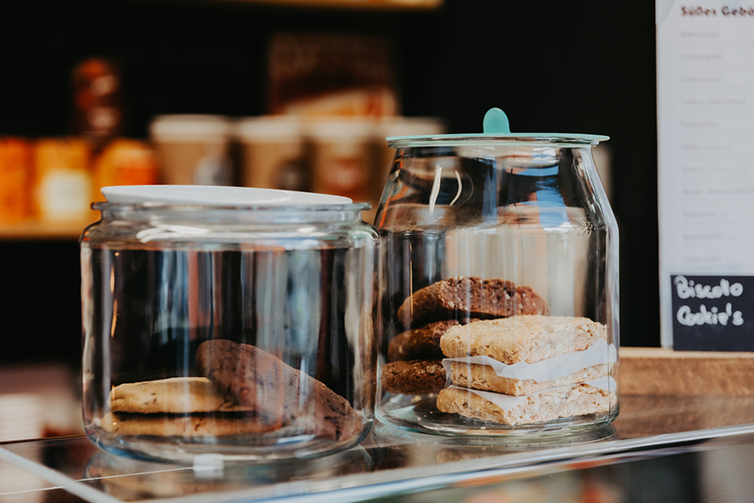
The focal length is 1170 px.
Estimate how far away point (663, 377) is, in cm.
103.6
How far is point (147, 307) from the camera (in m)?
0.76
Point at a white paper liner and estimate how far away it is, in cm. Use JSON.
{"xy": [546, 364], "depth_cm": 80.1}
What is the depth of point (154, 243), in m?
0.75
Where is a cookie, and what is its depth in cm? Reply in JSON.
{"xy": [528, 404], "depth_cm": 80.1}
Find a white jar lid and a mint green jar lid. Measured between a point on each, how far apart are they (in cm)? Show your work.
White jar lid: pixel (216, 195), depth ≈ 74.3 cm
Mint green jar lid: pixel (495, 135), depth ≈ 82.8 cm
Difference across the image ≈ 19.1 cm
Depth difference = 82.8 − 74.3 = 8.5 cm
Total distance = √(difference across the image² + depth difference²) = √(19.1² + 8.5²) = 20.9 cm
